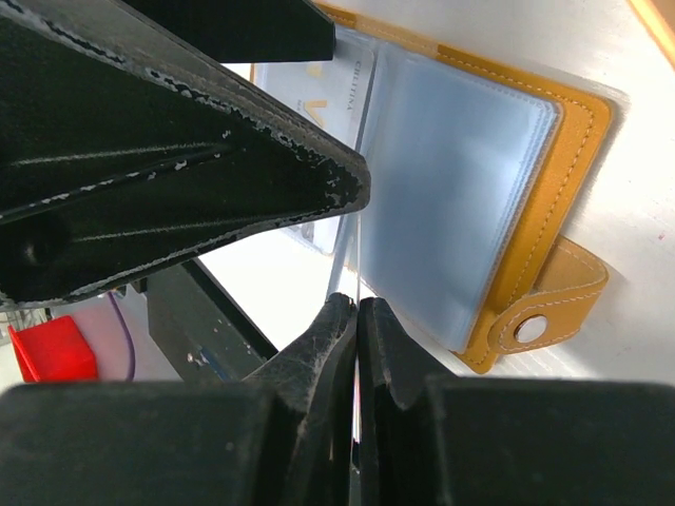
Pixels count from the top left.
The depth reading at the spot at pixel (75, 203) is 9.5cm.
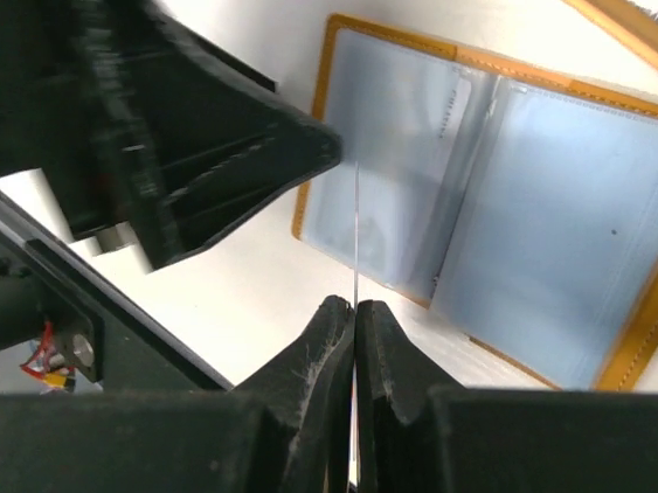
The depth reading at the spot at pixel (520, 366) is 19.1cm.
